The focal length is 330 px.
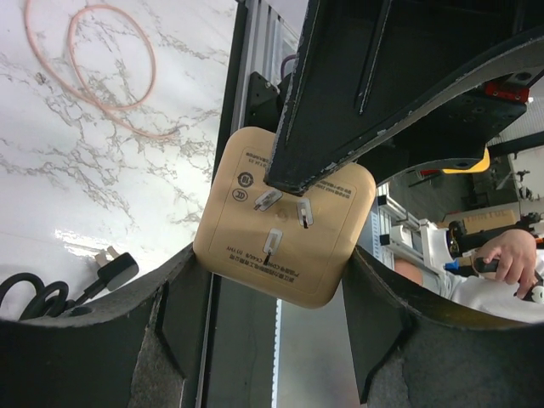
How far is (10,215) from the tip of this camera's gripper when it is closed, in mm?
279

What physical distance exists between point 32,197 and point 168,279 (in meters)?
0.29

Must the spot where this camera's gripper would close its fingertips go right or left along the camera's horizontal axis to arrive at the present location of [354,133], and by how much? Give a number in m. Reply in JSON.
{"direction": "right", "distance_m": 0.026}

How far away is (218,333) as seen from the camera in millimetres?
432

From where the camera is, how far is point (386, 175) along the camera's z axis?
192 mm

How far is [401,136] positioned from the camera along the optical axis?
0.20 meters

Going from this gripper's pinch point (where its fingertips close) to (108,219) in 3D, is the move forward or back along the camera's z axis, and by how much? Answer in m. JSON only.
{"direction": "forward", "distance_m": 0.211}

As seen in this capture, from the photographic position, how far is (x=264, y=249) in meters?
0.12

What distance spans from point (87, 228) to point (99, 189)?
44mm

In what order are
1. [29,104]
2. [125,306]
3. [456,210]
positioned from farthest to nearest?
[456,210] > [29,104] > [125,306]

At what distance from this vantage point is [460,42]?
0.340 ft

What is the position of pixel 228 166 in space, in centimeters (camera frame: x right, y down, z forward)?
(-1.7, -1.4, 11.9)

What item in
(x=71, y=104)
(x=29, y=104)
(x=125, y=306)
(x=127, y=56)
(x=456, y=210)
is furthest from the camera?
(x=456, y=210)

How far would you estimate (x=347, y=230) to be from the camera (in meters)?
0.12

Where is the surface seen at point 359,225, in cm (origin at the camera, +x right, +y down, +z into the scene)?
(2.9, 0.7, 11.8)

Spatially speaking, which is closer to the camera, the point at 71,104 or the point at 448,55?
the point at 448,55

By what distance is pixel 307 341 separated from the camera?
0.56m

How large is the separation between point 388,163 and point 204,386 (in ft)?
1.18

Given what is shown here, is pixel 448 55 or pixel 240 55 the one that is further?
pixel 240 55

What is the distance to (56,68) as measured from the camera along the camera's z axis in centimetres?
35.2

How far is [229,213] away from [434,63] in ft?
0.27

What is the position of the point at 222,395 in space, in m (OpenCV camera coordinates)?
(-0.069, 0.239, 0.415)

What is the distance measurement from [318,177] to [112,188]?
1.084 ft

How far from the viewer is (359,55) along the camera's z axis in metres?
0.11

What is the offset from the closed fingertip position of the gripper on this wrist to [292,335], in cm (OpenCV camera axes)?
(2.7, 19.2, 38.9)

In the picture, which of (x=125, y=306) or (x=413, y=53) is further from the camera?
(x=413, y=53)

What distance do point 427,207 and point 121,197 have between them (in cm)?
382.1
